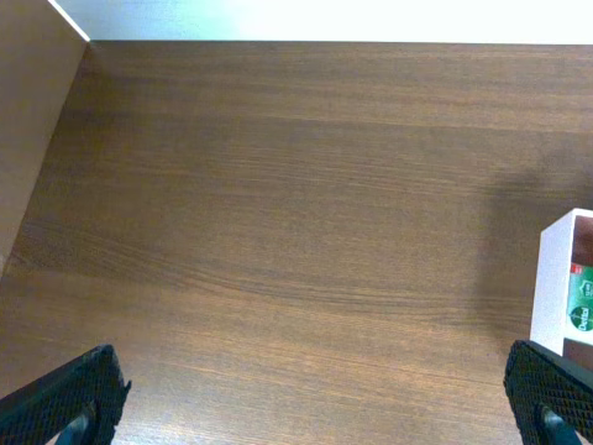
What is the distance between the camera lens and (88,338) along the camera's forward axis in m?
0.577

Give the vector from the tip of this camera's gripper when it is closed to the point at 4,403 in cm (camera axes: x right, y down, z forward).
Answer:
(-5.3, -0.4, -2.6)

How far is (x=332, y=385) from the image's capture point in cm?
48.9

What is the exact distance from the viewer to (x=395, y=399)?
46.9 centimetres

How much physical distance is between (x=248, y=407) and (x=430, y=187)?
14.62 inches

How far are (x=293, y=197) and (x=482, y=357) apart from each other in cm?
32.1

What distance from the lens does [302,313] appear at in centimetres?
52.4

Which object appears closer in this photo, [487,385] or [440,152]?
[487,385]

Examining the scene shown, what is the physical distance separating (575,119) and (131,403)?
2.328 feet

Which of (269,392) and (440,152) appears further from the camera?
(440,152)

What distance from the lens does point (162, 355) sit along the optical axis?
0.546m

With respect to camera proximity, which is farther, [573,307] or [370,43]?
[370,43]

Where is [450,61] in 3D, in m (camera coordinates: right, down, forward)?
(0.234, -0.245, 0.593)

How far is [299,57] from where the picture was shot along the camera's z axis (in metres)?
0.652

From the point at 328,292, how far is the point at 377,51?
1.262 ft

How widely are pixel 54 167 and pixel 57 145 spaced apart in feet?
0.139

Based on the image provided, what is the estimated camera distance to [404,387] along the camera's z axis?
471 millimetres

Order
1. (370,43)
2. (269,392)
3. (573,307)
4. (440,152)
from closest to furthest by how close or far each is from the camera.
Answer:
(573,307), (269,392), (440,152), (370,43)

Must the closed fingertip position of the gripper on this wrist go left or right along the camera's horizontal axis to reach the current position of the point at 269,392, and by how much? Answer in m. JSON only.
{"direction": "left", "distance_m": 0.038}

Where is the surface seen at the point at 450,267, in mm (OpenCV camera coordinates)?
(197, 58, 502)

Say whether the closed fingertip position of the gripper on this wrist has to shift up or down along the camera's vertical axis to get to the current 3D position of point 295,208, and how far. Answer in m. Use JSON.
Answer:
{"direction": "up", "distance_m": 0.054}

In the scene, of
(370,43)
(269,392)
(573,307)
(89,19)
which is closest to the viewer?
(573,307)

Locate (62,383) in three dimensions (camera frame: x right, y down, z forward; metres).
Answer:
(-0.043, 0.030, 0.077)

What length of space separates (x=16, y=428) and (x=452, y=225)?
518mm

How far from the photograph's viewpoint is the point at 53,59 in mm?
693

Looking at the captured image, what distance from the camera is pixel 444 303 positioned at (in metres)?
0.491

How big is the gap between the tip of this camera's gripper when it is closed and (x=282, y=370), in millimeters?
440
